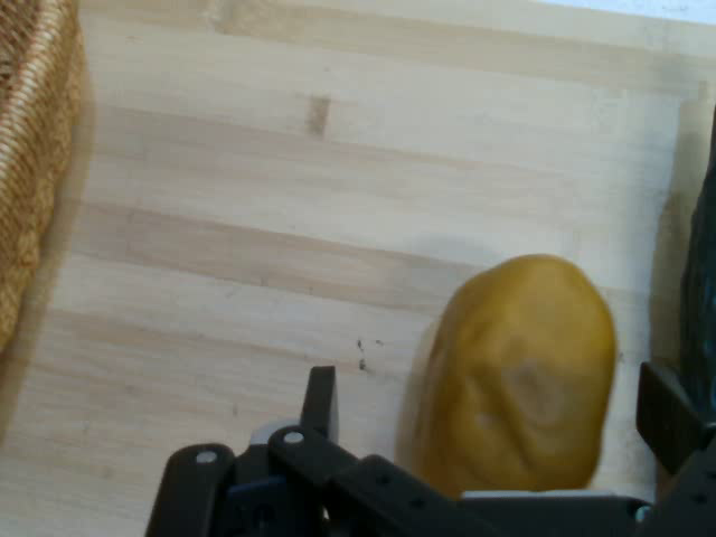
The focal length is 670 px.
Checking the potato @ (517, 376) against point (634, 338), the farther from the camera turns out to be point (634, 338).
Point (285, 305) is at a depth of 0.263 m.
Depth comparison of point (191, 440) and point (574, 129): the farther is point (574, 129).
